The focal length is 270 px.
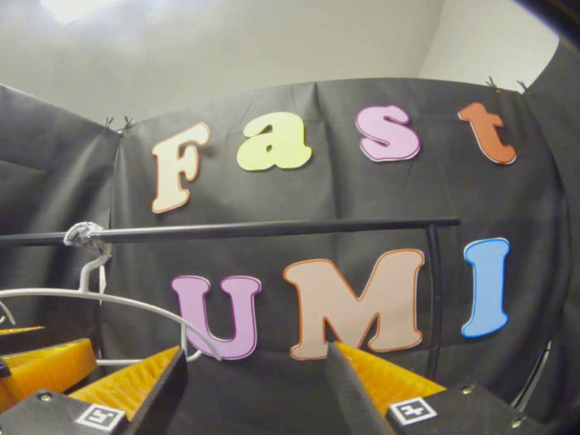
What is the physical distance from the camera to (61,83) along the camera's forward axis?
25.61 inches

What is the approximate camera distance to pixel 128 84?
3.072ft

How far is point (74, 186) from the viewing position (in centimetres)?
72.9

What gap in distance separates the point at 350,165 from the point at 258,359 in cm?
67.1

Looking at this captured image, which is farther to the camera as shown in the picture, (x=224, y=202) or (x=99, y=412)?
(x=224, y=202)

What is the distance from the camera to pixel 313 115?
2.719ft

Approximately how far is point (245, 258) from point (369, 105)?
2.325 feet

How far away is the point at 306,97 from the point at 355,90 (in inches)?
7.46

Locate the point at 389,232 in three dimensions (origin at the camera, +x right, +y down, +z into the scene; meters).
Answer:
(0.257, 0.039, 0.641)

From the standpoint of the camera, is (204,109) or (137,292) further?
(204,109)

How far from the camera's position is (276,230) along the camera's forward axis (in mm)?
299

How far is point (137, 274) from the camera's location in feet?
2.558

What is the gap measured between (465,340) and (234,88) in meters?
1.328

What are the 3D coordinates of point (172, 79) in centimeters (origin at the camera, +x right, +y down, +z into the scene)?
(-50.9, -74.5, 98.0)

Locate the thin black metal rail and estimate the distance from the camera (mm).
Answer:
[261, 229], 295 mm

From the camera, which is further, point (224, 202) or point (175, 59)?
point (175, 59)

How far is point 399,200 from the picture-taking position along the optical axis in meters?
0.675

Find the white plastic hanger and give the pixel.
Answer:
(70,292)

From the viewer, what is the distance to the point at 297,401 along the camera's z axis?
543mm
